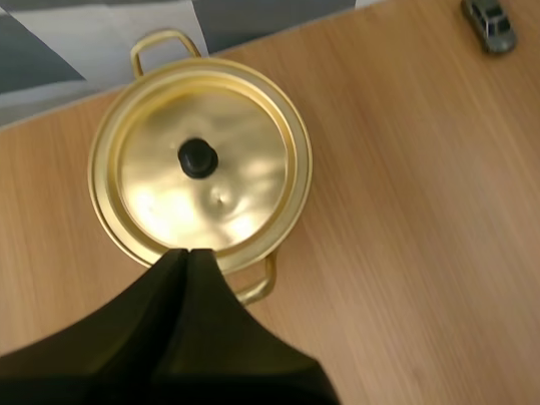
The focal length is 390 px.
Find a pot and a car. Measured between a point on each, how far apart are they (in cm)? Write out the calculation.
Pot: at (201, 165), depth ≈ 27.7 cm
Car: at (489, 21), depth ≈ 36.1 cm
Gap in the image plane ≈ 29.5 cm
Depth gap = 36.1 − 27.7 = 8.4 cm
Distance = √(gap in the image plane² + depth gap²) = √(29.5² + 8.4²) = 30.7 cm
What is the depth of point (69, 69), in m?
0.433
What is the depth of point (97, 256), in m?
0.364
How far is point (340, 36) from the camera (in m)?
0.392
